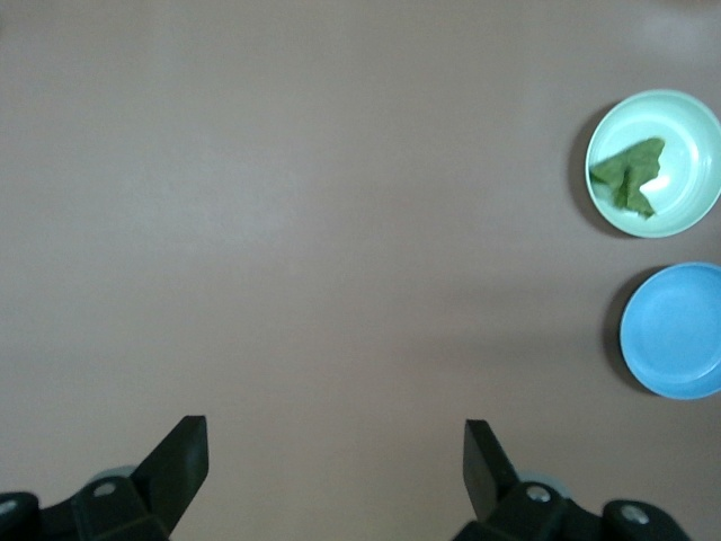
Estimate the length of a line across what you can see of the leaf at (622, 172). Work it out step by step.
Real size ≈ 8.9 cm
Edge pixels: (592, 168), (654, 178)
Apparent size = √((654 - 592)² + (178 - 168)²) = 63 px
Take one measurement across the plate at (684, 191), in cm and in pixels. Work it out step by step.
Real size ≈ 20.0 cm
Edge pixels: (653, 90), (653, 237)
Apparent size = 237 - 90 = 147 px
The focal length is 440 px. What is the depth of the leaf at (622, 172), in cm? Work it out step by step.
Depth = focal length · real size / apparent size = 440 · 8.9 / 63 = 62.2 cm
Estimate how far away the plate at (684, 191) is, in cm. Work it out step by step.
Depth = focal length · real size / apparent size = 440 · 20.0 / 147 = 59.9 cm
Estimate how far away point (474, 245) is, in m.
0.629
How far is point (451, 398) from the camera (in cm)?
64.6
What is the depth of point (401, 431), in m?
0.648
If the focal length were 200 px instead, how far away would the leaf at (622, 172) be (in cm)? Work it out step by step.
Depth = focal length · real size / apparent size = 200 · 8.9 / 63 = 28.3 cm
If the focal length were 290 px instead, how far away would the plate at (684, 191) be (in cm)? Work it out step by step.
Depth = focal length · real size / apparent size = 290 · 20.0 / 147 = 39.5 cm
